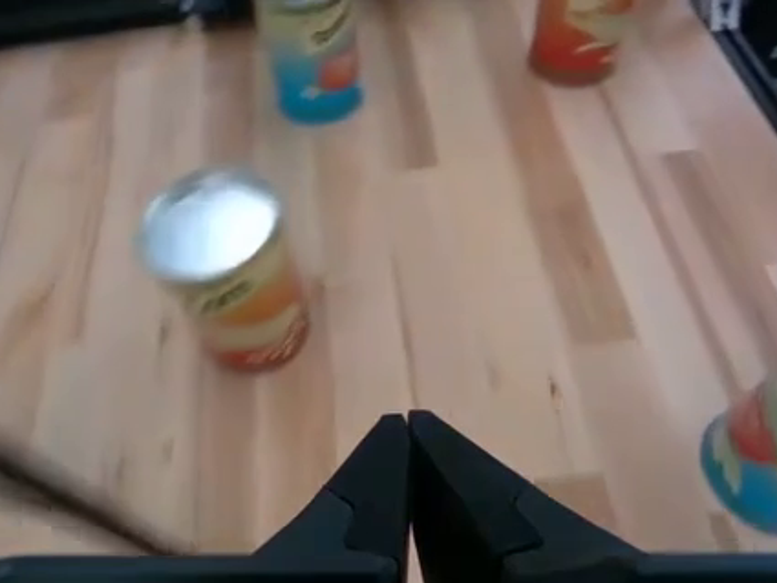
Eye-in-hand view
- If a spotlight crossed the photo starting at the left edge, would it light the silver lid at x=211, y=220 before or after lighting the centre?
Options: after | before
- before
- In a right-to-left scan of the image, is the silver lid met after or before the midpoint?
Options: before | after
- after
